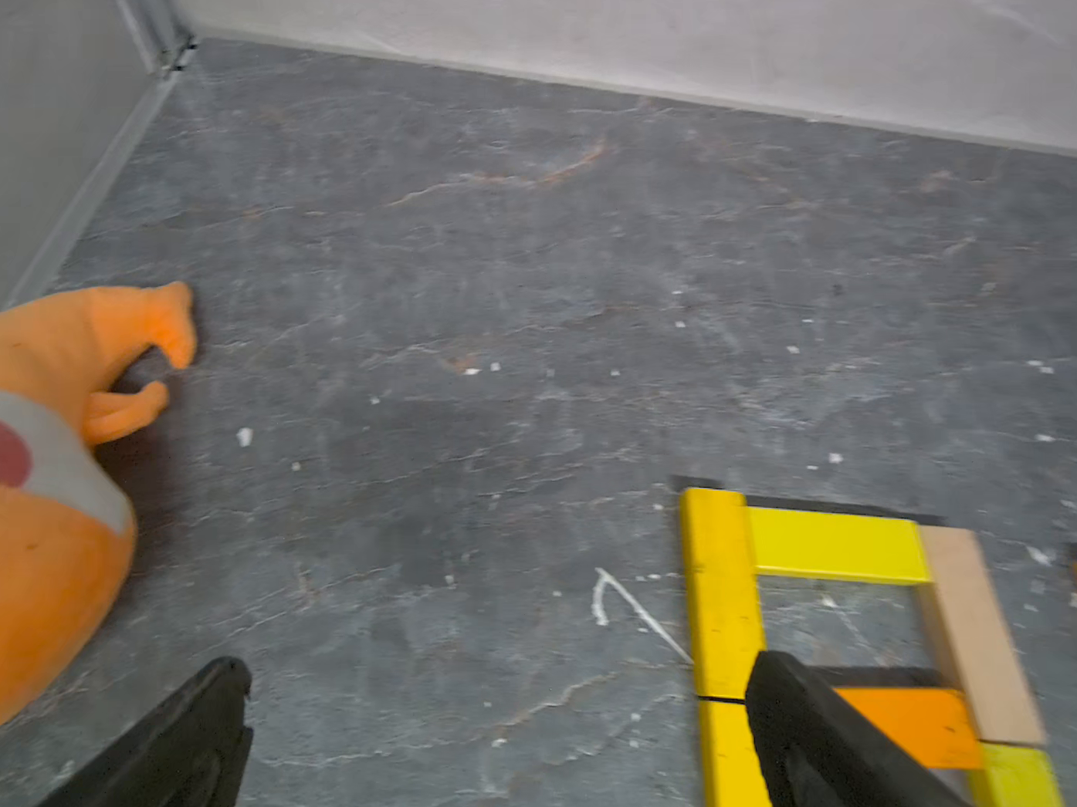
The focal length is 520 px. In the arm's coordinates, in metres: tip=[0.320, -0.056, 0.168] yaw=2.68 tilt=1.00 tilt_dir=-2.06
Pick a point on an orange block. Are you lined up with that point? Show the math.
Orange block: pixel (922, 717)
Spot straight below the gripper: (483, 714)
Error right in the image ≈ 0.191 m
Error up in the image ≈ -0.002 m
Image right, in the arm's axes = (cos(yaw), sin(yaw)) = (cos(2.68), sin(2.68)) = (-0.895, 0.445)
Image up, in the arm's axes = (-sin(yaw), cos(yaw)) = (-0.445, -0.895)
Move = error right × image right + error up × image up = 0.191 × (-0.895, 0.445) + (-0.002) × (-0.445, -0.895) = (-0.170, 0.087) m
Goal = tip + move = (0.320, -0.056) + (-0.170, 0.087) = (0.150, 0.031) m
Distance to move = √((-0.170)² + 0.087²) = 0.191 m
Lined up (within 0.02 m)? 0.191 ≥ 0.02, so no
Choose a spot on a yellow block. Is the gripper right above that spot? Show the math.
Yellow block: pixel (834, 546)
Spot straight below the gripper: (483, 714)
Error right in the image ≈ 0.172 m
Error up in the image ≈ 0.067 m
Image right, in the arm's axes = (cos(yaw), sin(yaw)) = (cos(2.68), sin(2.68)) = (-0.895, 0.445)
Image up, in the arm's axes = (-sin(yaw), cos(yaw)) = (-0.445, -0.895)
Move = error right × image right + error up × image up = 0.172 × (-0.895, 0.445) + 0.067 × (-0.445, -0.895) = (-0.184, 0.017) m
Goal = tip + move = (0.320, -0.056) + (-0.184, 0.017) = (0.136, -0.039) m
Distance to move = √((-0.184)² + 0.017²) = 0.185 m
Lined up (within 0.02 m)? 0.185 ≥ 0.02, so no
